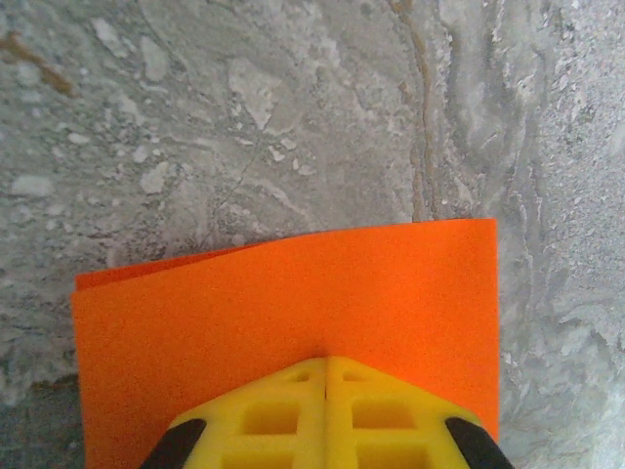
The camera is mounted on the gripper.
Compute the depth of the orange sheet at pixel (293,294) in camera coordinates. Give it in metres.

0.078 m

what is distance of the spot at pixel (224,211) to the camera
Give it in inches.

2.6 in

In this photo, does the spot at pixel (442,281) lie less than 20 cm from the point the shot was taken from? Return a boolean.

True

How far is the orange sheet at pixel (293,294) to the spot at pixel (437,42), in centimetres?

6.0 cm

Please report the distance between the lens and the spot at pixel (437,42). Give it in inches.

3.1 in

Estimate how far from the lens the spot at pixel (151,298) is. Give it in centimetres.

6.3 cm

